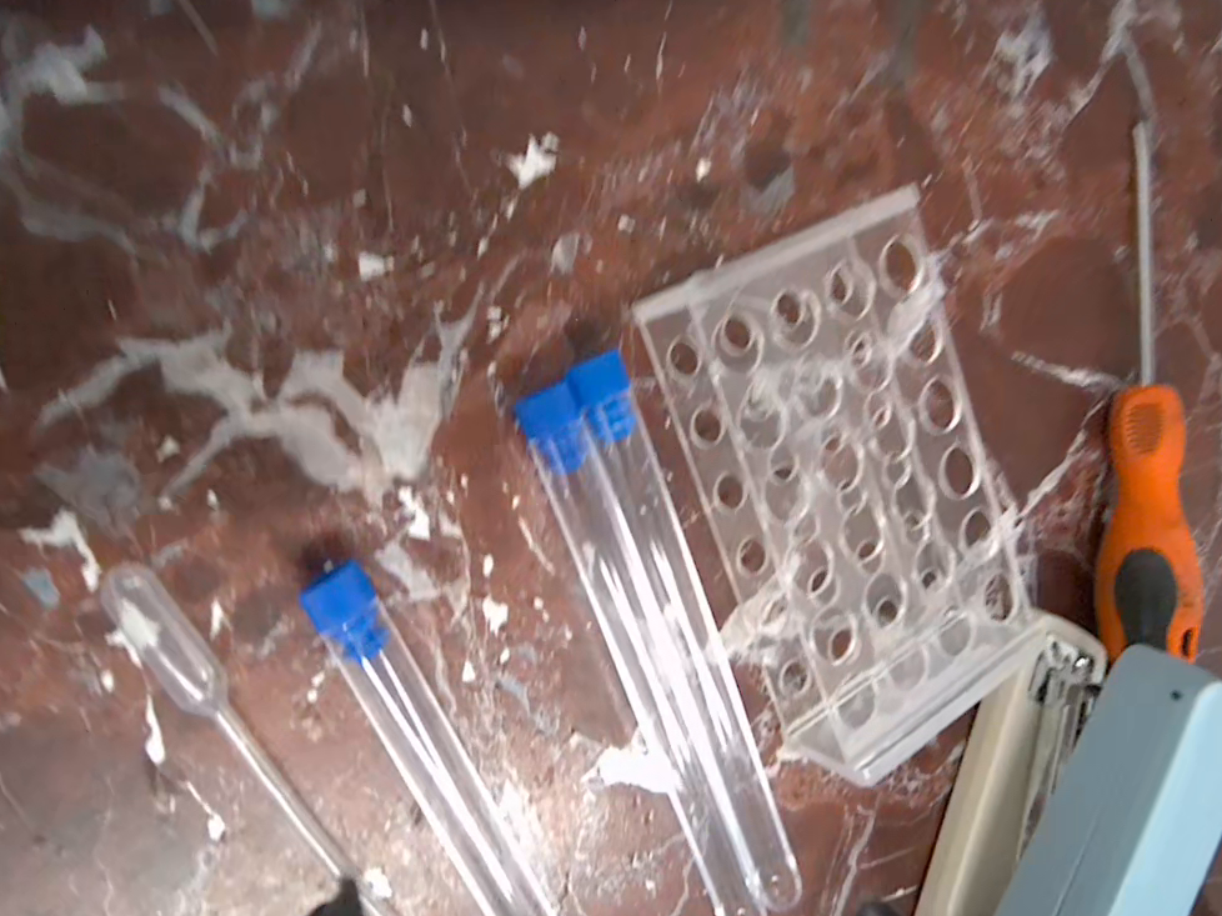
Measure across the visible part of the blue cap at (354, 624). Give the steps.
True size ≈ 2.2 cm
Endpoints: (326, 576), (373, 656)
Size in the image = √((373 - 326)² + (656 - 576)²) = 93 px
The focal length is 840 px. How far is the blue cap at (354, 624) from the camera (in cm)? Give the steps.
Depth = focal length × true size / size in the image = 840 × 2.2 / 93 = 19.9 cm
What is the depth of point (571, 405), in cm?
21.4
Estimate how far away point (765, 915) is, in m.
0.246
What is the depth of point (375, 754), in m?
0.208
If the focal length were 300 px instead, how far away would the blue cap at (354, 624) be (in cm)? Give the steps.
Depth = focal length × true size / size in the image = 300 × 2.2 / 93 = 7.1 cm
